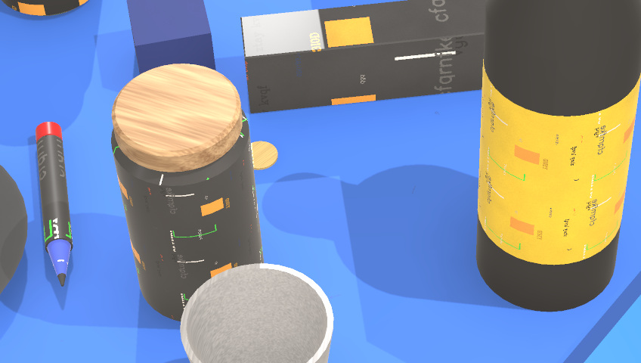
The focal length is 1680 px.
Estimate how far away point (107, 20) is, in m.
1.069
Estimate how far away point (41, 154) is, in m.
0.974
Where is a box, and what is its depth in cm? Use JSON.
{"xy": [363, 53], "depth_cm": 97.9}
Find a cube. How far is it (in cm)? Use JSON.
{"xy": [171, 33], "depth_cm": 99.1}
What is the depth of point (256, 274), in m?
0.830
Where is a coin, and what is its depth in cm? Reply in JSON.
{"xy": [263, 155], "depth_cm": 98.2}
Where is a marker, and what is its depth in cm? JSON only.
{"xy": [54, 196], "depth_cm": 95.0}
